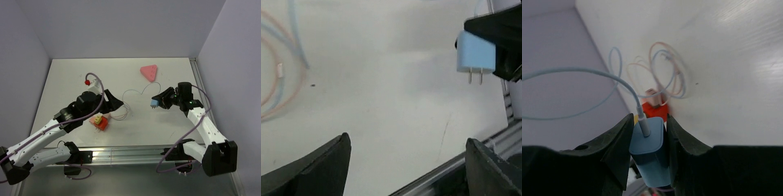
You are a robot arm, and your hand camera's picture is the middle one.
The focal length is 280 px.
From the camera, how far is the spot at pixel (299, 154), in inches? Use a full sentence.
The depth of the spot at pixel (299, 154) is 14.3 inches.
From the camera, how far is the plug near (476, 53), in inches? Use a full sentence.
The depth of the plug near (476, 53) is 12.5 inches.
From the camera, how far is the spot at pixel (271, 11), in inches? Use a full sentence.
The depth of the spot at pixel (271, 11) is 14.1 inches.
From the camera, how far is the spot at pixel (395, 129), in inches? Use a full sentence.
The depth of the spot at pixel (395, 129) is 18.3 inches.
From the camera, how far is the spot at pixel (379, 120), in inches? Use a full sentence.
The depth of the spot at pixel (379, 120) is 17.5 inches.
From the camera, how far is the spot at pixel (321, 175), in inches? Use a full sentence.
The depth of the spot at pixel (321, 175) is 4.3 inches.
